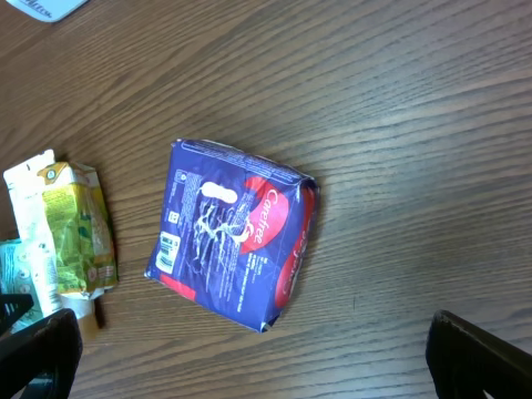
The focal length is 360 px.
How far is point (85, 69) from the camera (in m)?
0.398
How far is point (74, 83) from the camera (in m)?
0.406
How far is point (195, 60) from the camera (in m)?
0.345
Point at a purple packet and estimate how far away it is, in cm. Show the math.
Position in the image: (238, 210)
Edges: (202, 305), (252, 157)
Apparent size = sqrt((252 - 202)**2 + (305 - 157)**2) = 156 px
Real size ~ 12.5 cm
Depth = focal length * real size / apparent size = 360 * 12.5 / 156 = 28.8 cm
